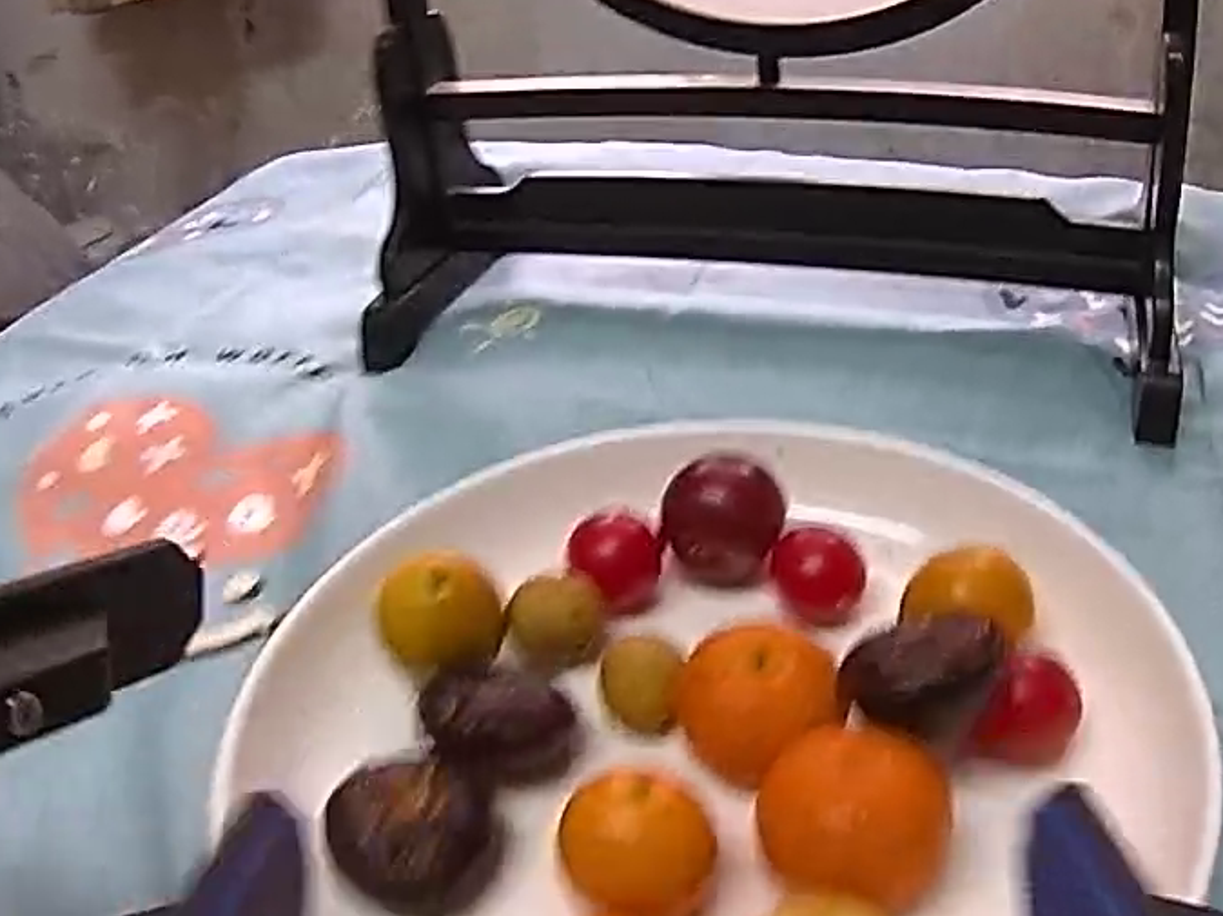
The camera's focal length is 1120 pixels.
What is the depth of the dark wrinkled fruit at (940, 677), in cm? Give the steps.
Actual size ≈ 3.6 cm
Edge pixels: (864, 639), (992, 703)
Size in the image = √((992 - 864)² + (703 - 639)²) = 143 px
Depth = focal length × actual size / size in the image = 1120 × 3.6 / 143 = 28.2 cm
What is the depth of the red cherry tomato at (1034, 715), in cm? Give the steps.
Actual size ≈ 3.0 cm
Edge pixels: (1010, 765), (1061, 662)
Size in the image = √((1061 - 1010)² + (765 - 662)²) = 115 px
Depth = focal length × actual size / size in the image = 1120 × 3.0 / 115 = 29.2 cm
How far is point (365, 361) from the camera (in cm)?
50.4
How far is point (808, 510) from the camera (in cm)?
36.6
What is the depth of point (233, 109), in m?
1.277
